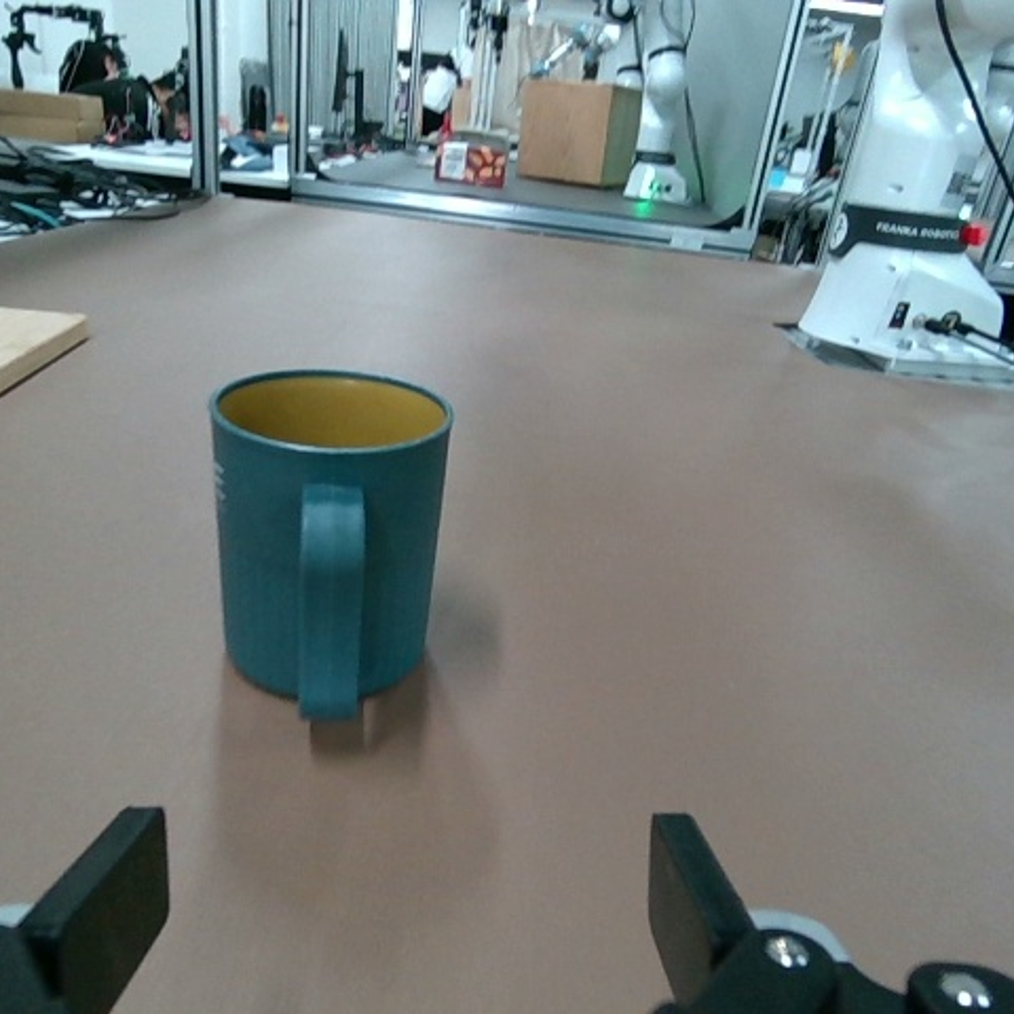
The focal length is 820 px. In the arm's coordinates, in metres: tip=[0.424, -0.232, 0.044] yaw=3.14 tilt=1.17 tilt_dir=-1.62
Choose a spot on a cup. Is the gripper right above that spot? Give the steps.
Cup: at (326, 455)
Where the gripper would land: (397, 999)
Offset right in the image ≈ -0.031 m
Offset up in the image ≈ 0.107 m
Image right, in the arm's axes = (cos(yaw), sin(yaw)) = (cos(3.14), sin(3.14)) = (-1.000, 0.002)
Image up, in the arm's axes = (-sin(yaw), cos(yaw)) = (-0.002, -1.000)
Move = offset right × image right + offset up × image up = -0.031 × (-1.000, 0.002) + 0.107 × (-0.002, -1.000) = (0.031, -0.107) m
New position = tip + move = (0.424, -0.232) + (0.031, -0.107) = (0.455, -0.339) m
Length of the move = √(0.031² + (-0.107)²) = 0.111 m
Lined up (within 0.02 m)? 0.111 ≥ 0.02, so no
